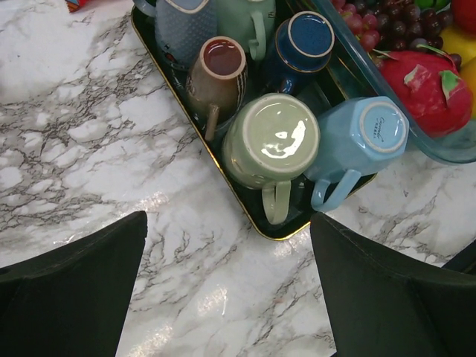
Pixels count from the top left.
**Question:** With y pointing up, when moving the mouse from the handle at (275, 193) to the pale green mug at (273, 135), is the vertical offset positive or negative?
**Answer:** positive

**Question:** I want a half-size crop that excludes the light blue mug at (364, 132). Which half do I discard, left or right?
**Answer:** right

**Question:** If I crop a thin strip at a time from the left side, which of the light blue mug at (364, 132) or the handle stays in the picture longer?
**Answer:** the light blue mug

